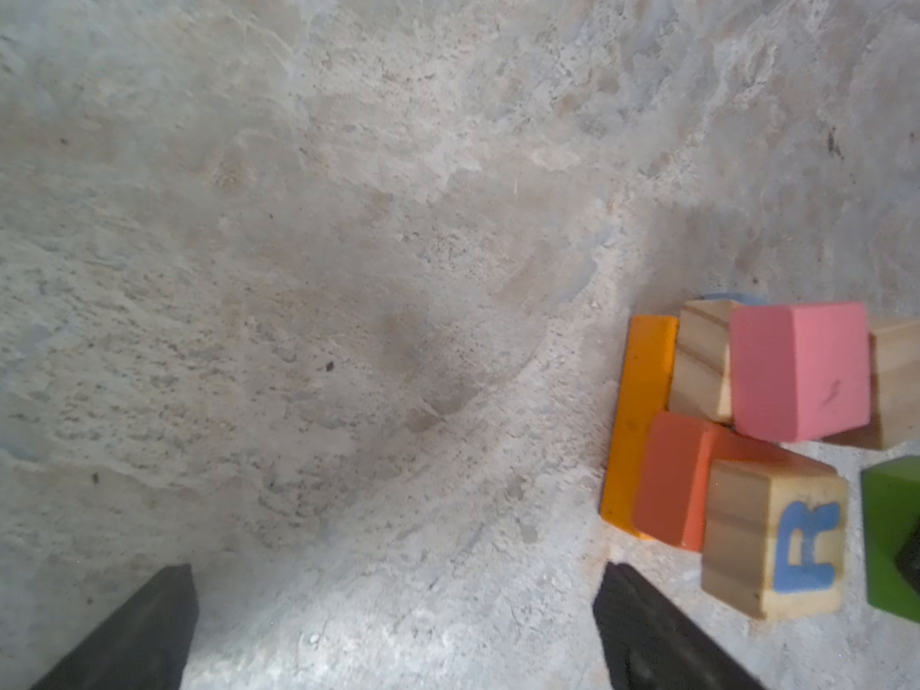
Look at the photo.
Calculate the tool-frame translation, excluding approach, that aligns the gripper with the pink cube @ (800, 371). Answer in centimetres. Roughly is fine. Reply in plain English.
It's 9cm right and 3cm up.
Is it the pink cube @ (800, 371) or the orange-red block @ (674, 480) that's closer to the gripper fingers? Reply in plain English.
Go with the orange-red block.
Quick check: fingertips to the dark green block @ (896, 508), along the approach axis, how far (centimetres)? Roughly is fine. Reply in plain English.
Close to 3cm.
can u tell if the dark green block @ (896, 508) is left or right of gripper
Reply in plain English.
For the dark green block @ (896, 508), it's right.
